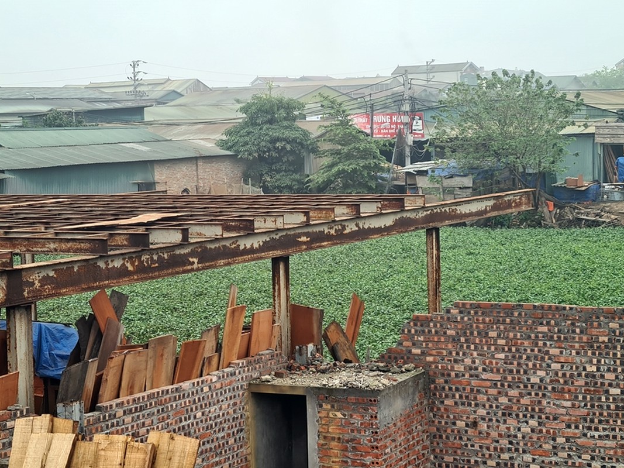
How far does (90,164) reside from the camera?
36053 mm

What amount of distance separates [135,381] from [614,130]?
30.5 meters

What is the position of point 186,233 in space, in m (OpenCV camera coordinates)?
(-1.06, -0.01, 8.25)

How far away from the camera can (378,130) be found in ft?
159

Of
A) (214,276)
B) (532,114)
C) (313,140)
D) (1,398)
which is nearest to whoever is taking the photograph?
(1,398)

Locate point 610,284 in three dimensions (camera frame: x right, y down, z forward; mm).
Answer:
(6429, 1091, 21204)

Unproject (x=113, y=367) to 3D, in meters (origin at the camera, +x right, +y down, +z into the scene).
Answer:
(-1.70, 1.14, 8.30)

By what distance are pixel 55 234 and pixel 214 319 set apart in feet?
33.8

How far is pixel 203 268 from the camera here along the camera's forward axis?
28.6 feet

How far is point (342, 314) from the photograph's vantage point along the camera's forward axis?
18.8 meters

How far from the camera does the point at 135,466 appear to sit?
5.75 m

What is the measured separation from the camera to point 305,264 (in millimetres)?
26737

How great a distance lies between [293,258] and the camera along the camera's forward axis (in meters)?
28.6

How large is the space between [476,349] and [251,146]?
32110mm

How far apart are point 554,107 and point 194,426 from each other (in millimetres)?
28546

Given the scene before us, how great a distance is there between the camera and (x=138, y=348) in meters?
9.10

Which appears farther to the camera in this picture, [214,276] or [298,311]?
[214,276]

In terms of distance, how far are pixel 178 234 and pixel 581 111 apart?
37.2 m

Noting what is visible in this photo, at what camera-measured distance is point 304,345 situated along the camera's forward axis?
35.8ft

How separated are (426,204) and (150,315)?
8164mm

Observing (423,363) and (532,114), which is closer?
(423,363)

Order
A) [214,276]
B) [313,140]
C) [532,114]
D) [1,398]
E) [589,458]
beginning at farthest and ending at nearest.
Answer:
[313,140]
[532,114]
[214,276]
[589,458]
[1,398]

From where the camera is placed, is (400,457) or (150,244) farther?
(400,457)
